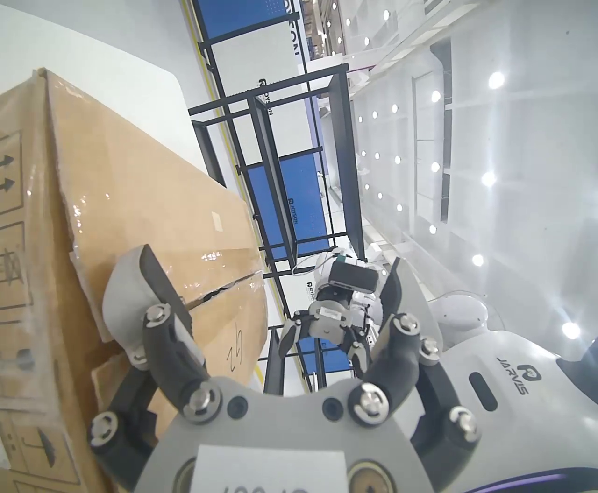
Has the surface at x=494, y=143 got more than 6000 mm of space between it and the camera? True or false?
false

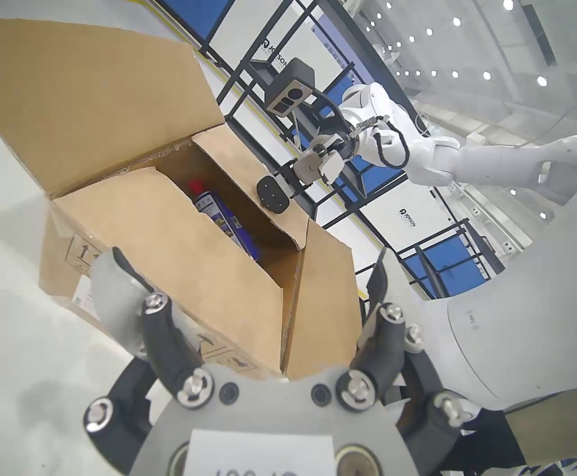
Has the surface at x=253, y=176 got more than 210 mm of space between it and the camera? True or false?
true

